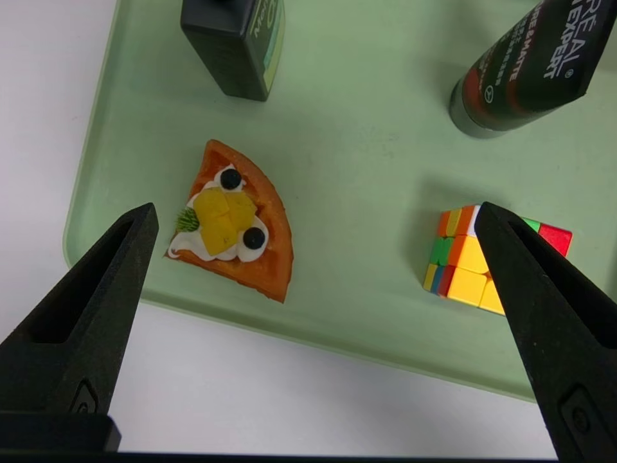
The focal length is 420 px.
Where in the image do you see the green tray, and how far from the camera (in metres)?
(353, 161), 0.295 metres

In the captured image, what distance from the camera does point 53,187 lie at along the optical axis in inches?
11.77

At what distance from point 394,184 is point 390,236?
0.119 ft

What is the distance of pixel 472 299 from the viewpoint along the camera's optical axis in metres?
0.238

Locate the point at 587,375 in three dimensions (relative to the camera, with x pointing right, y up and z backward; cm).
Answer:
(4.8, -2.5, -7.5)

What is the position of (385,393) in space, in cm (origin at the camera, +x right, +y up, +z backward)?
(5.3, -11.3, -29.4)

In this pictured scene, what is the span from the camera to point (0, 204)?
0.300 m

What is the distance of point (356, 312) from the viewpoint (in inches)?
11.57

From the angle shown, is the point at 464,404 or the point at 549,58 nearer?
the point at 549,58

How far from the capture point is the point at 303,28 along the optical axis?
0.296 metres

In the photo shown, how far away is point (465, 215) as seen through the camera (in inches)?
9.74

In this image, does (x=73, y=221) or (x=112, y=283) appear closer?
(x=112, y=283)

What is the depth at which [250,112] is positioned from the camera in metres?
0.296

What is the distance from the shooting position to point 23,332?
69mm

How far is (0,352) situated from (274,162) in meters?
0.242

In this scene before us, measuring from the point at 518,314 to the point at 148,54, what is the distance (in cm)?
29.8

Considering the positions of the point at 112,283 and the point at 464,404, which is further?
the point at 464,404

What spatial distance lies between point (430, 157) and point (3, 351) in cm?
27.5
